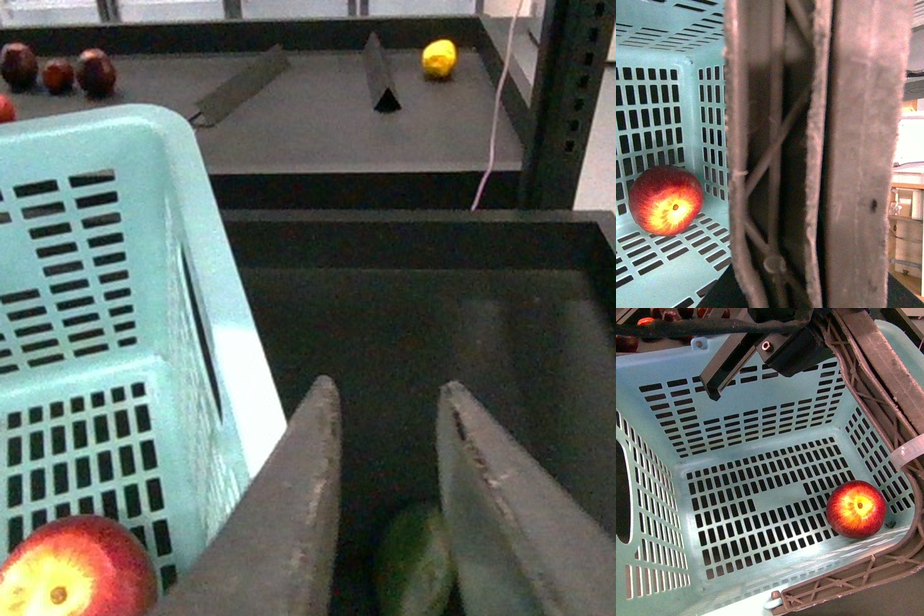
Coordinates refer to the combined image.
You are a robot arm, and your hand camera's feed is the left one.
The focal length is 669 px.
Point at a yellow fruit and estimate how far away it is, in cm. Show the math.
Location: (441, 56)
Endpoints: (439, 39), (439, 81)
Size in the image = 81 - 39 = 42 px
Real size ≈ 8.4 cm
Distance = focal length * real size / size in the image = 669 * 8.4 / 42 = 133.8 cm
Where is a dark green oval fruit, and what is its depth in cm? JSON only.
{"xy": [416, 573], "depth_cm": 45.7}
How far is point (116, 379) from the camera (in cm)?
47.3
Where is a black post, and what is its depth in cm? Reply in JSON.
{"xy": [599, 12], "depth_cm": 69.5}
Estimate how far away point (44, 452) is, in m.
0.433
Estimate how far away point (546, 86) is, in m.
0.761
